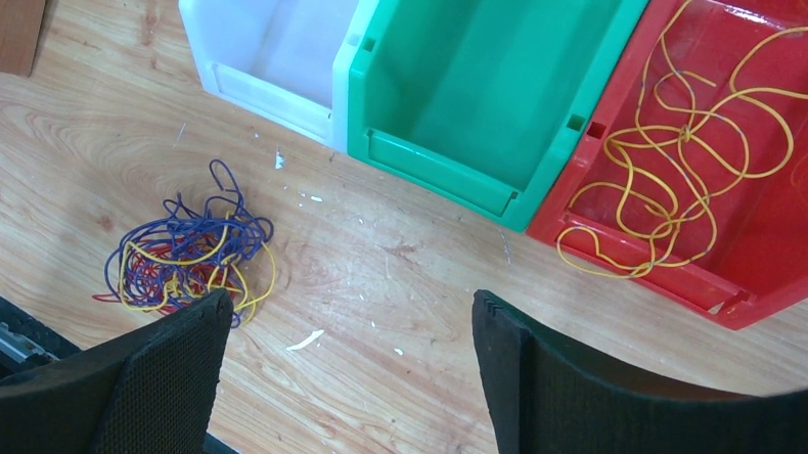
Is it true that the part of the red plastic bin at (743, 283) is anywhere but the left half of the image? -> yes
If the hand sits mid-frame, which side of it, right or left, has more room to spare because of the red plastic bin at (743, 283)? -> left
